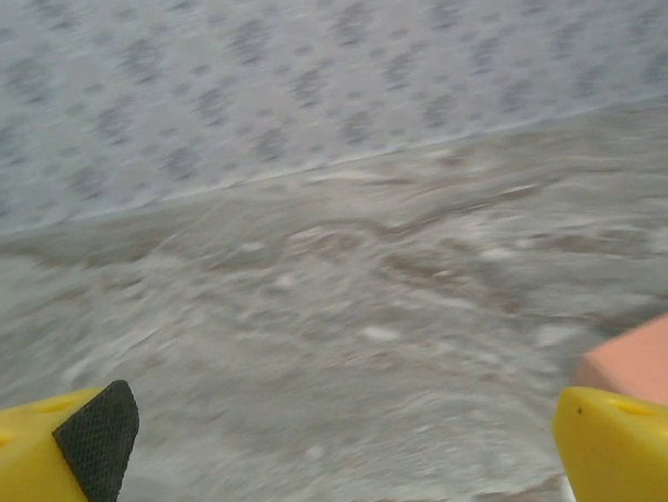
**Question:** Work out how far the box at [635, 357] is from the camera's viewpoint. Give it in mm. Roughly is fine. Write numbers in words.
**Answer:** Three hundred two millimetres

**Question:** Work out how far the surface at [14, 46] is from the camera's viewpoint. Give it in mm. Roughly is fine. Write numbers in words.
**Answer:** Four hundred eighteen millimetres

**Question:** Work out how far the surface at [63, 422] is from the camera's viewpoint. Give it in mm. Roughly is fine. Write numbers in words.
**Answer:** Seventy-three millimetres

